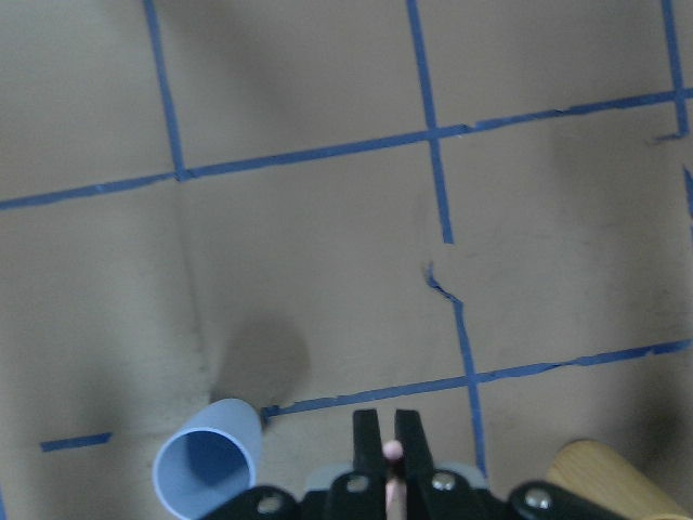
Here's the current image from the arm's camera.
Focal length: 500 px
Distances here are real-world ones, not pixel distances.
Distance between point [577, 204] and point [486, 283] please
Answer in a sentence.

The straight-line distance between point [577, 204] and point [486, 283] is 4.5 in.

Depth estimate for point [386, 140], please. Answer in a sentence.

In this image, the depth of point [386, 140] is roughly 18.5 in.

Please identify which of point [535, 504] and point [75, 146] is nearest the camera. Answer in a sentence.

Between point [535, 504] and point [75, 146], the one more in the foreground is point [535, 504].

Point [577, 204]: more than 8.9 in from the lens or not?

yes

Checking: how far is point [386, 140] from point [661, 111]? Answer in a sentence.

Point [386, 140] and point [661, 111] sit about 10.2 in from each other.

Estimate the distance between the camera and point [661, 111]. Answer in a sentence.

The picture puts point [661, 111] at a depth of 18.4 in.

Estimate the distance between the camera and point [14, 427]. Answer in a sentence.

The camera depth at point [14, 427] is 19.4 in.

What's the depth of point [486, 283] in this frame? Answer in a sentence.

The distance between the lens and point [486, 283] is 18.9 in.

